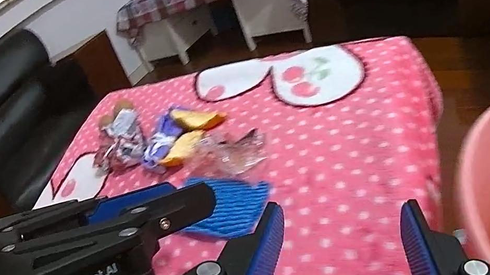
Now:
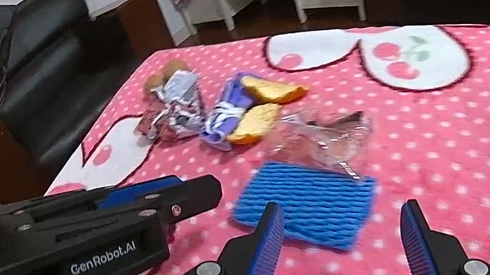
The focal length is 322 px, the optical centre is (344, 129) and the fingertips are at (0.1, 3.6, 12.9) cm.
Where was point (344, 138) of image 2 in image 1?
[243, 152]
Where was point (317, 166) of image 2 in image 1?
[224, 177]
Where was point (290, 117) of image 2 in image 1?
[205, 140]
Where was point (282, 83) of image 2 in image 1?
[206, 112]
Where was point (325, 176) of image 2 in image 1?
[229, 184]
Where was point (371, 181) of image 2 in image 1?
[265, 185]
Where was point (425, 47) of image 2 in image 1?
[326, 66]
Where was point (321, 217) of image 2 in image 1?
[224, 215]
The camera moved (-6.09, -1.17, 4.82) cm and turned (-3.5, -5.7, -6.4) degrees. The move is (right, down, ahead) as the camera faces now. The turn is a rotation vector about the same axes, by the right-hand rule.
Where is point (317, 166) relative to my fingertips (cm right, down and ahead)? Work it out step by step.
Same point in image 1: (224, 177)
Lens distortion: too large to triangulate
Depth ≈ 22.9 cm
Right of the camera = (x - centre x) · depth / focal length = (317 - 344) · 22.9 / 322 = -1.9 cm
Down from the camera = (y - centre y) · depth / focal length = (166 - 129) · 22.9 / 322 = 2.6 cm
From the fingertips = (right, down, depth) - fingertips = (-1.9, 2.6, 22.9) - (0.1, 3.6, 12.9) = (-2.0, -1.0, 10.0) cm
Between the fingers? no
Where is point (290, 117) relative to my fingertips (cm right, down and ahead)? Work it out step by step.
Same point in image 1: (205, 140)
Lens distortion: too large to triangulate
Depth ≈ 24.9 cm
Right of the camera = (x - centre x) · depth / focal length = (290 - 344) · 24.9 / 322 = -4.2 cm
Down from the camera = (y - centre y) · depth / focal length = (117 - 129) · 24.9 / 322 = -0.9 cm
From the fingertips = (right, down, depth) - fingertips = (-4.2, -0.9, 24.9) - (0.1, 3.6, 12.9) = (-4.3, -4.5, 12.0) cm
Between the fingers? no
